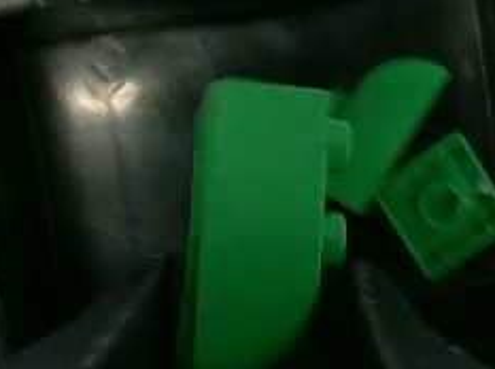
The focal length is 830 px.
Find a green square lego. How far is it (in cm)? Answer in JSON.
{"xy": [445, 204], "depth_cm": 24.4}
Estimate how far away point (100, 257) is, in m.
0.258
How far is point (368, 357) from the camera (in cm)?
10.7
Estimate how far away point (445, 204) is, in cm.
24.4
